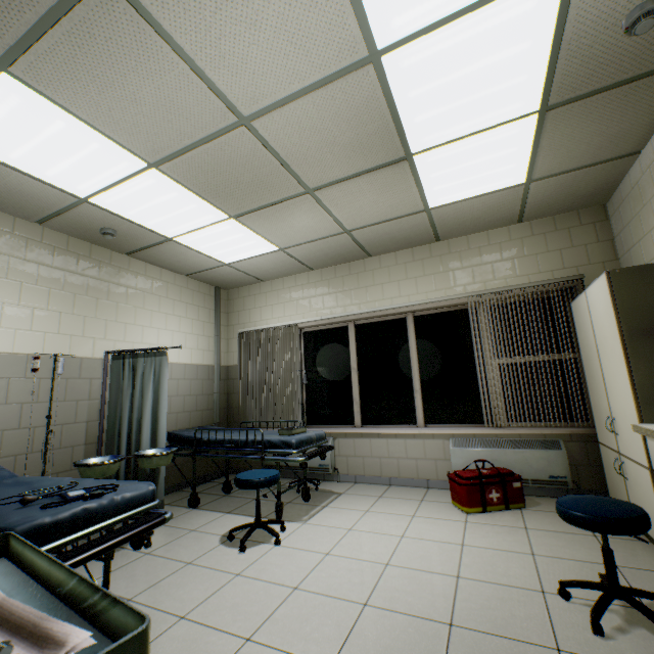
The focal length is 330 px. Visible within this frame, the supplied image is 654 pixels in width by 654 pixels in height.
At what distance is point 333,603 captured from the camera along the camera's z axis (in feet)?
6.72

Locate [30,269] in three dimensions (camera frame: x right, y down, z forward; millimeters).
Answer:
(-3193, -621, 3518)

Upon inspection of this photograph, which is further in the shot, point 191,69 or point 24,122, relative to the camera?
point 24,122

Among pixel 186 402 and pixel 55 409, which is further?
pixel 186 402

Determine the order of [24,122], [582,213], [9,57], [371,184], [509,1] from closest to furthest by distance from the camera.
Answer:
1. [509,1]
2. [9,57]
3. [24,122]
4. [371,184]
5. [582,213]

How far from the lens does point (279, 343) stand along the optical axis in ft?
18.0

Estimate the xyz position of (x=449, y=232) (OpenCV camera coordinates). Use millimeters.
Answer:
(1631, -1262, 4367)

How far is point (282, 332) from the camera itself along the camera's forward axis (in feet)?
18.1

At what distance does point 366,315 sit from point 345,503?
254 centimetres

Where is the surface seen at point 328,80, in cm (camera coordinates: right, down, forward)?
(1, -162, 214)

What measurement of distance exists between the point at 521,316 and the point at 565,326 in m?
0.55

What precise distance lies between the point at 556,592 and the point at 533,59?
3.35m

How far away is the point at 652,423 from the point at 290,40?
3.49m

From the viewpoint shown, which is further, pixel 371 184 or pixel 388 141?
pixel 371 184

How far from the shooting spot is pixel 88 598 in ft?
2.47

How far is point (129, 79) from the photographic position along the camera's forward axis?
2051 mm

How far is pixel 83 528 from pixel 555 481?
424 cm

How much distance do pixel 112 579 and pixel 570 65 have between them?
4.82 m

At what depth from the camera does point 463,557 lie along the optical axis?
251 cm

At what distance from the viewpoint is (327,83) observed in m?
2.16

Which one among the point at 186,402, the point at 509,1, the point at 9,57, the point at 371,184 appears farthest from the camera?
the point at 186,402

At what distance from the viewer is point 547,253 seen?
13.3 ft

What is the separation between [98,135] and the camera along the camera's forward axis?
97.2 inches
